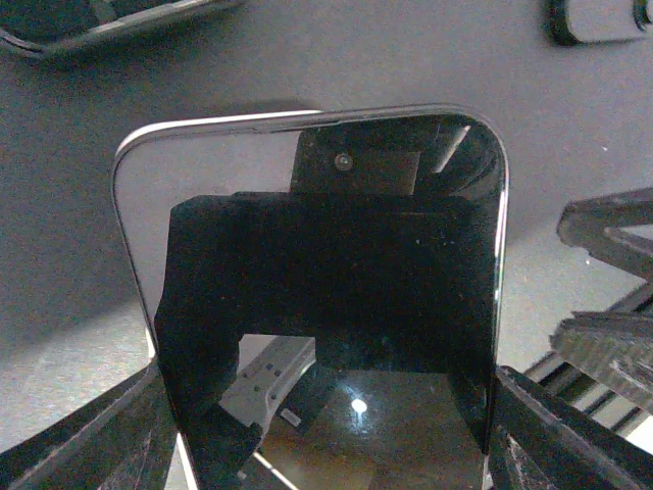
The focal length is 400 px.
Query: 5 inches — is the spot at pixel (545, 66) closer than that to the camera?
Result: No.
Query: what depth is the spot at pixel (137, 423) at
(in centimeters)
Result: Roughly 7.5 centimeters.
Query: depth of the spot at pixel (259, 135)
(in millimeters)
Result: Roughly 75 millimeters.
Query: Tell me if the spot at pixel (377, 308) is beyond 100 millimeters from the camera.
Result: No.
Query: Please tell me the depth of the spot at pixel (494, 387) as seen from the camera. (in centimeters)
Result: Roughly 8.6 centimeters.
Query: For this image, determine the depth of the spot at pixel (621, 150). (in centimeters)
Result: Roughly 21.3 centimeters.
